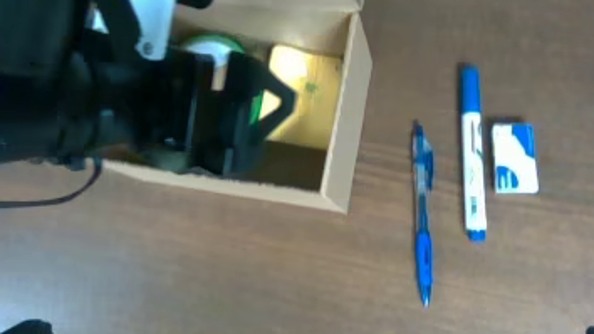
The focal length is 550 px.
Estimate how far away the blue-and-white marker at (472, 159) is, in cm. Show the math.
True span ≈ 14.1 cm
Edge pixels: (469, 66), (476, 240)
Span in pixels = √((476 − 469)² + (240 − 66)²) = 174 px
Depth = focal length × true span ÷ span in pixels = 550 × 14.1 ÷ 174 = 44.6 cm
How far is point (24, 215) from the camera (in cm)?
51.8
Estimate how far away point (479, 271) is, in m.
0.427
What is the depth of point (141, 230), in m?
0.491
